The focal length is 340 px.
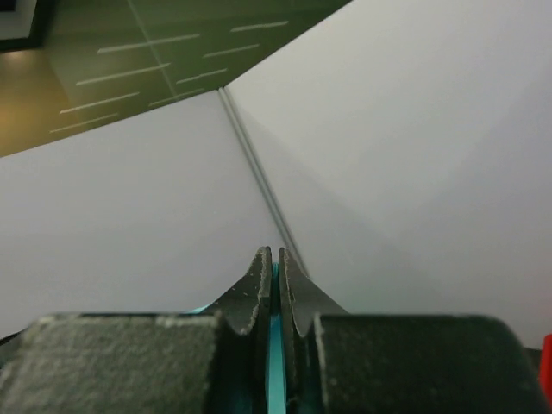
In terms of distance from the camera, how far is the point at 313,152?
0.982 metres

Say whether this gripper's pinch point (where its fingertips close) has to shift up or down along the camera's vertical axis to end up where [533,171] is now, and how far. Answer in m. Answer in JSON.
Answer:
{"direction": "up", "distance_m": 0.097}

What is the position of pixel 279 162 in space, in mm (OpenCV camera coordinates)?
(1, -155, 1089)

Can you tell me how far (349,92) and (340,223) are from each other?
398 millimetres

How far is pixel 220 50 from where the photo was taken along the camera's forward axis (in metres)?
2.014

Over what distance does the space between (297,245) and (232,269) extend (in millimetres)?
264

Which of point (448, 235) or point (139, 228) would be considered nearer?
point (448, 235)

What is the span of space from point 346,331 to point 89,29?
7.526ft

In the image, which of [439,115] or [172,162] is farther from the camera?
[172,162]

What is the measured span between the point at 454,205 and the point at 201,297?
0.740 metres

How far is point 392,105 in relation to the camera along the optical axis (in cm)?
77.2

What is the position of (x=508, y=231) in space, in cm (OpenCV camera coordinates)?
(50.9, 4.6, 74.3)

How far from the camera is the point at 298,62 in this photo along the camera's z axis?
872mm

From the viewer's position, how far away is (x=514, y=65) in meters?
0.600

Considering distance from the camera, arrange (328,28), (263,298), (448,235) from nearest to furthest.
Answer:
(263,298), (328,28), (448,235)

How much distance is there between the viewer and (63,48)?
1.791 m

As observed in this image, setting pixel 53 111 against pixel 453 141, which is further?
pixel 53 111

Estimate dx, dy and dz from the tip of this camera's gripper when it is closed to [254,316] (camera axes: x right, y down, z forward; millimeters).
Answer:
(-4, 4, -74)

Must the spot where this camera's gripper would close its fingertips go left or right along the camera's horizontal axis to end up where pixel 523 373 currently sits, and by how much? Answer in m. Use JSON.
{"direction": "right", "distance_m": 0.025}

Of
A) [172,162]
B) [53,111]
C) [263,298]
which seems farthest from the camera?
[53,111]

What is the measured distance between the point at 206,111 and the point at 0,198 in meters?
0.604

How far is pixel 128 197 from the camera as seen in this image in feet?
3.016

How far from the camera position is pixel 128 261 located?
901 mm

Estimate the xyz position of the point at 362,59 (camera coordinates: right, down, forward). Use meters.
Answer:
(0.189, -0.343, 0.764)

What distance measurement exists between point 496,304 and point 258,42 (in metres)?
1.922

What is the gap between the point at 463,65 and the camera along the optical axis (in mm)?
648

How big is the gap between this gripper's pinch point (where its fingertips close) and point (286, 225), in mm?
1069
